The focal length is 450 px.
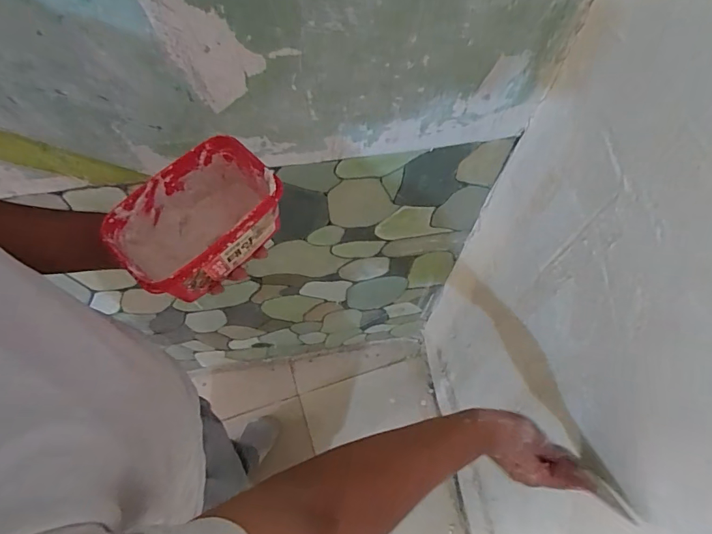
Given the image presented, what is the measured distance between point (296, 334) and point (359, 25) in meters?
0.976

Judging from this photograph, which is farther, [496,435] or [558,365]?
[558,365]

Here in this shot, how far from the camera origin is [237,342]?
1.273 m

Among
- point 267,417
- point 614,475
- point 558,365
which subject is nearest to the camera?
point 614,475

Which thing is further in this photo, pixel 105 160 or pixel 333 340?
pixel 333 340

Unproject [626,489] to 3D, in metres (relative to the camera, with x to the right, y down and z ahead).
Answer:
(0.320, 0.263, 0.529)

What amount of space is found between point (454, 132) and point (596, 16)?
207 mm

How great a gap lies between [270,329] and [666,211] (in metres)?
0.985

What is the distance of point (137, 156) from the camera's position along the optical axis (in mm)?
555

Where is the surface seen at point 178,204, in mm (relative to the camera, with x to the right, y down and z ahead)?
(-188, -66, 476)

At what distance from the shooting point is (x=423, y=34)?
0.467 metres

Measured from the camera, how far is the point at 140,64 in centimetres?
44.2

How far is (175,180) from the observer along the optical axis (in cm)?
44.7

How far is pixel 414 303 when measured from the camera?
4.097 feet

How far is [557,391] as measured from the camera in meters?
0.673

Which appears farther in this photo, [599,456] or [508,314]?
[508,314]

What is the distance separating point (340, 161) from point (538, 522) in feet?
2.344

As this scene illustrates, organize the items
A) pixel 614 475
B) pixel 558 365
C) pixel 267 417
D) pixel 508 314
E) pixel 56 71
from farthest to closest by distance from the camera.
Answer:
pixel 267 417
pixel 508 314
pixel 558 365
pixel 614 475
pixel 56 71

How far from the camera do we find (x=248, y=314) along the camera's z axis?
1.097m

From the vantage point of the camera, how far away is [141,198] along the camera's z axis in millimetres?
428

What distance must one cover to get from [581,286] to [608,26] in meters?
0.296

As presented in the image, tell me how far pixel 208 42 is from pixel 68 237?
24.6cm

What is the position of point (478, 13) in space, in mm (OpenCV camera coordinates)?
(125, -259, 456)
